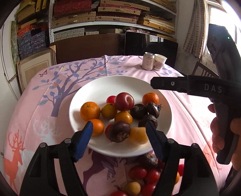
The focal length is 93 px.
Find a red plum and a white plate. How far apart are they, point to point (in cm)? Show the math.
Red plum: pixel (123, 101), depth ≈ 18.4 cm
White plate: pixel (105, 84), depth ≈ 29.9 cm
Gap in the image plane ≈ 7.5 cm
Depth gap = 29.9 − 18.4 = 11.5 cm
Straight-line distance = √(gap in the image plane² + depth gap²) = √(7.5² + 11.5²) = 13.7 cm
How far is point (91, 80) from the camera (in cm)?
35.6
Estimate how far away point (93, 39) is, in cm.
91.1
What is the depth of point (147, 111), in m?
0.204
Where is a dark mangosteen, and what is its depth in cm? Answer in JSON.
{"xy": [120, 131], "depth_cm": 14.8}
